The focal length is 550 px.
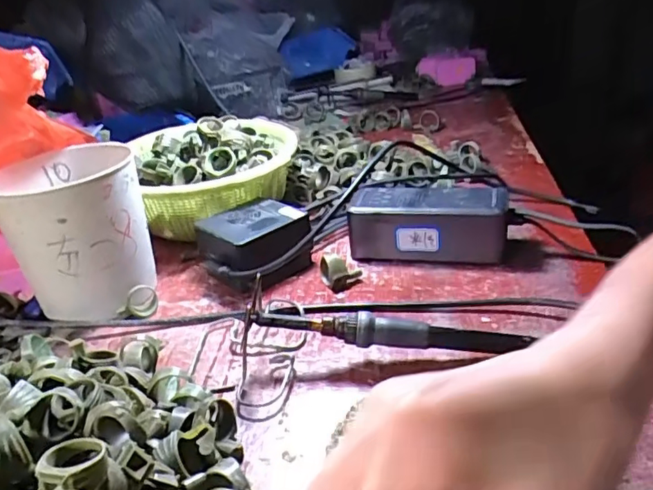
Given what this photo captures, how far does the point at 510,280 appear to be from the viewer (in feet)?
1.424

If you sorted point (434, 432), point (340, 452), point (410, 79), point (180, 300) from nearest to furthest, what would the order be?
point (434, 432)
point (340, 452)
point (180, 300)
point (410, 79)

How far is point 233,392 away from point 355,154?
0.356 meters

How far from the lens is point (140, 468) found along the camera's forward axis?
0.247m

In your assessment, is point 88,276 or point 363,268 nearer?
point 88,276

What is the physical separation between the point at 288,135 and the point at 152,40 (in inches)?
7.69

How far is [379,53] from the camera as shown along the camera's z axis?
3.987ft

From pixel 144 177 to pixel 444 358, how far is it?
340 mm

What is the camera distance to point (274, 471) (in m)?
0.290

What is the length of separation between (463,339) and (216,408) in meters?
0.157

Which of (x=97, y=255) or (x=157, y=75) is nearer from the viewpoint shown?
(x=97, y=255)

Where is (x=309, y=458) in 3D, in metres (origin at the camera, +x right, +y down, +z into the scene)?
(-0.009, 0.113, 0.293)

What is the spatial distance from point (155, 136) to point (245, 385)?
34.5 cm

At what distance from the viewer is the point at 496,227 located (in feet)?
1.456

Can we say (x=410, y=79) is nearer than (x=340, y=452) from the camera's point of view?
No

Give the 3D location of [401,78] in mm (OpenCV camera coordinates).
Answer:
(147, -327, 1092)

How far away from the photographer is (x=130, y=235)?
1.422ft

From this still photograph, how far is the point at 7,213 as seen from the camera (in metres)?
0.393

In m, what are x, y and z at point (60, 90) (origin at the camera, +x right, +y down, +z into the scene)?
(-0.393, -0.229, 0.797)

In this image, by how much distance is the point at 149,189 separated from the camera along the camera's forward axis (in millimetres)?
485

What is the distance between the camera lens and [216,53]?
3.155 ft

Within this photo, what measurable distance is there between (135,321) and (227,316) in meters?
0.073

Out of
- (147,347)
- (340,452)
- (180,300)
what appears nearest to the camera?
(340,452)
